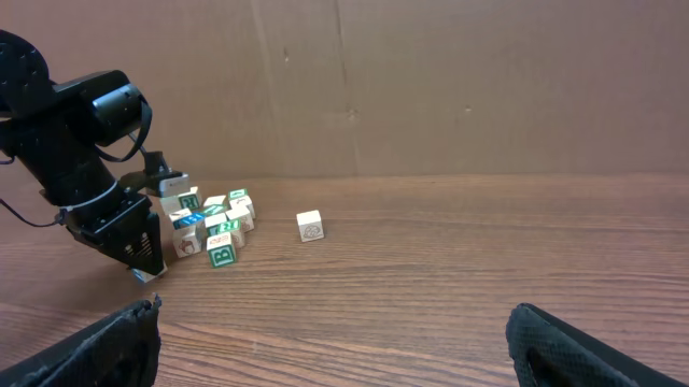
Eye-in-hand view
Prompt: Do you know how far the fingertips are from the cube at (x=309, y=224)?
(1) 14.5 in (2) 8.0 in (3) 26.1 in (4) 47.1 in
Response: (1)

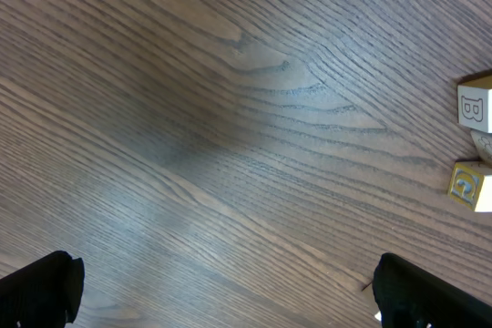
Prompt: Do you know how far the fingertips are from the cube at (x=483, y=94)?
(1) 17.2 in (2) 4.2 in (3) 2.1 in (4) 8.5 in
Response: (4)

